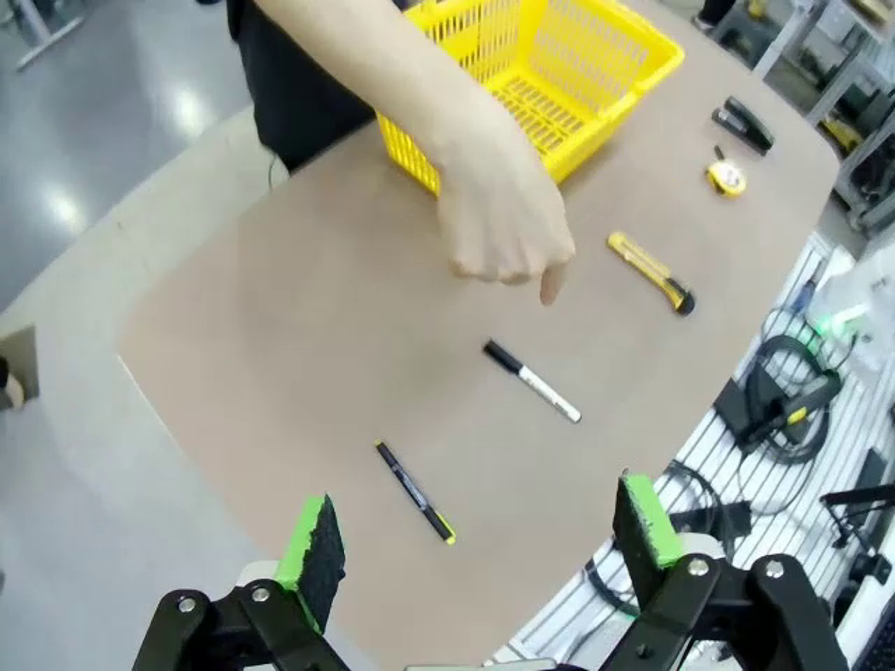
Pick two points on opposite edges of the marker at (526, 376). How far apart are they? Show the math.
Actual span: about 13.5 cm
Opposite edges: (485, 344), (579, 417)
Span in pixels = sqrt((579 - 485)^2 + (417 - 344)^2) = 119 px
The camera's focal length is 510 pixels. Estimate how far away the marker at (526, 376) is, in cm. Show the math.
Depth = focal length * actual span / span in pixels = 510 * 13.5 / 119 = 57.9 cm
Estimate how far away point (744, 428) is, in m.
0.70
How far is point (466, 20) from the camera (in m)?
0.56
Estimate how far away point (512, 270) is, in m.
0.36
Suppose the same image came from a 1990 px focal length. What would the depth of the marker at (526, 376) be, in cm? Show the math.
Depth = focal length * actual span / span in pixels = 1990 * 13.5 / 119 = 225.8 cm
